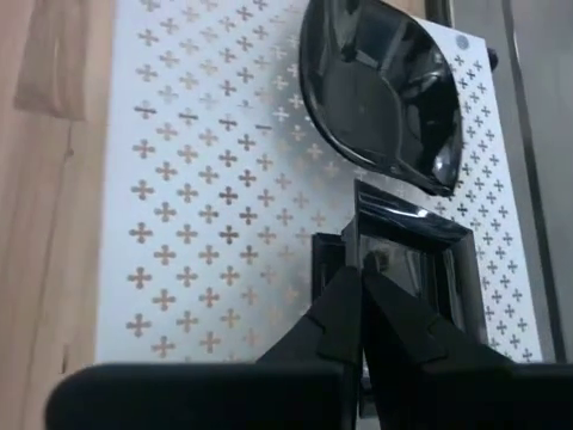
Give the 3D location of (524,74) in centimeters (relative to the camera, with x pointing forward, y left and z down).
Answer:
(193.5, -125.7, -74.2)

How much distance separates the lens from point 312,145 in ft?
0.593

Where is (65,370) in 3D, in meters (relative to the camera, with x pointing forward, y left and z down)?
(0.243, 0.131, 0.093)

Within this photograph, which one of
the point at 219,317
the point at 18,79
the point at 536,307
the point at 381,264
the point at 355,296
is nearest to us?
the point at 355,296

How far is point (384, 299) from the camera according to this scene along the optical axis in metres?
0.083

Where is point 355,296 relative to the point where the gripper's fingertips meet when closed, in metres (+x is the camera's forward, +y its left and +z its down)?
(-0.024, 0.006, -0.001)

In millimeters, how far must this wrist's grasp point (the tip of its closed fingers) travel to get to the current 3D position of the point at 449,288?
38

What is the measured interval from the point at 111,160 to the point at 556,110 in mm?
2432

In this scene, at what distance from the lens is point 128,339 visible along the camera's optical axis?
136mm

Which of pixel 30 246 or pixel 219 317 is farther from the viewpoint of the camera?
pixel 30 246

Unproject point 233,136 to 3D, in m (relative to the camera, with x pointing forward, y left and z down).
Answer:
(0.167, 0.022, -0.033)

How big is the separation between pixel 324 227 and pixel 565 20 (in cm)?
291.5

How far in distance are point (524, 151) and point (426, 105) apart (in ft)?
6.405

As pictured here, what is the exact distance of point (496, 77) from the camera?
1.838 meters

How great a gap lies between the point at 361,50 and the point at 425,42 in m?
0.035

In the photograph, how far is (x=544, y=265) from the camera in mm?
1638

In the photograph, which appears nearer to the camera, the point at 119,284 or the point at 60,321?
the point at 119,284

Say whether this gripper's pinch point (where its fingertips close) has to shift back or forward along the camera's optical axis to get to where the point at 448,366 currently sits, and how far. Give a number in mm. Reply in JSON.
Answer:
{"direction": "back", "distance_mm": 52}

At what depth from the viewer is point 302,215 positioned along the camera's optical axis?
170 millimetres

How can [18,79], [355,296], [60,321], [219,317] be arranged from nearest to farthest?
[355,296] → [219,317] → [60,321] → [18,79]

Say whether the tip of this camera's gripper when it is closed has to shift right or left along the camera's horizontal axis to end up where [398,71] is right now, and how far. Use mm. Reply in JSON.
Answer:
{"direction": "right", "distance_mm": 32}

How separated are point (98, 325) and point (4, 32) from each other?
0.246 m

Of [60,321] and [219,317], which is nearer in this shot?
[219,317]

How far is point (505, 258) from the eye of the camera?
210mm

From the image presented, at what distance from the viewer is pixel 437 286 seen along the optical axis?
0.414 ft

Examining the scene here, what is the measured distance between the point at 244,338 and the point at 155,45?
122 millimetres

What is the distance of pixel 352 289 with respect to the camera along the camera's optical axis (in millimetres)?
89
